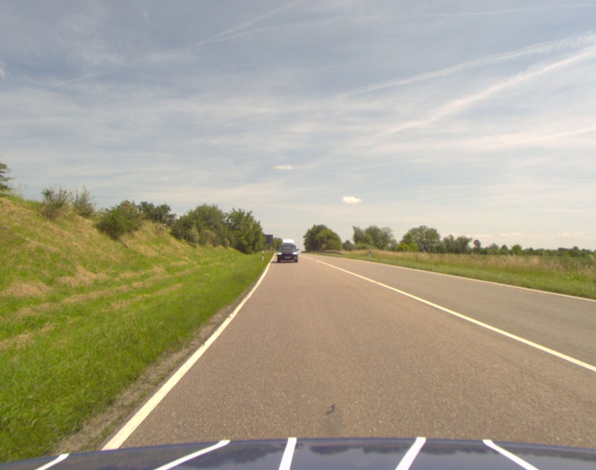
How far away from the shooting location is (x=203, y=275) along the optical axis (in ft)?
66.5

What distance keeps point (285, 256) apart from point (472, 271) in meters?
17.4

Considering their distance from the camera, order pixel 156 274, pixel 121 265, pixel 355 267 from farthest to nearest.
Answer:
pixel 355 267 > pixel 156 274 > pixel 121 265

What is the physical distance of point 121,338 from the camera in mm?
5893

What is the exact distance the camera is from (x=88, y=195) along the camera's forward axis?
18.2 meters

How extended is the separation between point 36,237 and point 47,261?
1.85 meters

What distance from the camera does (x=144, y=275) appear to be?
14.9m

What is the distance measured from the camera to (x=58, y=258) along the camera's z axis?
11.5 meters

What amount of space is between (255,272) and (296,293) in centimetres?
732

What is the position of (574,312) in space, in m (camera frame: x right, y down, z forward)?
(6.22, 1.75, 8.59)

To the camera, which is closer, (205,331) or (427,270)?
(205,331)

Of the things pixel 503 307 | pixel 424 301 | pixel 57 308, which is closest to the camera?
pixel 57 308

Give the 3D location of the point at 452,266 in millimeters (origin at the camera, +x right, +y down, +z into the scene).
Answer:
(9083, 1871, 22460)

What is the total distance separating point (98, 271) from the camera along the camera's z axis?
12619mm

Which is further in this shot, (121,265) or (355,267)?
(355,267)

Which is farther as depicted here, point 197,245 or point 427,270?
point 197,245

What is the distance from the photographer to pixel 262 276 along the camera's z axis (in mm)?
19320

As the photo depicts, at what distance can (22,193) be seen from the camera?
657 inches

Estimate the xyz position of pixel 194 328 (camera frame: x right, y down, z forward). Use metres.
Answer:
(-1.95, 1.76, 7.05)

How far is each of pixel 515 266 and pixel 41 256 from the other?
1862 centimetres

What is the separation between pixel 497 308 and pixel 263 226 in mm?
57308

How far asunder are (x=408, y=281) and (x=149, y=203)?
232 feet

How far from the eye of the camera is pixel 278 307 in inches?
392
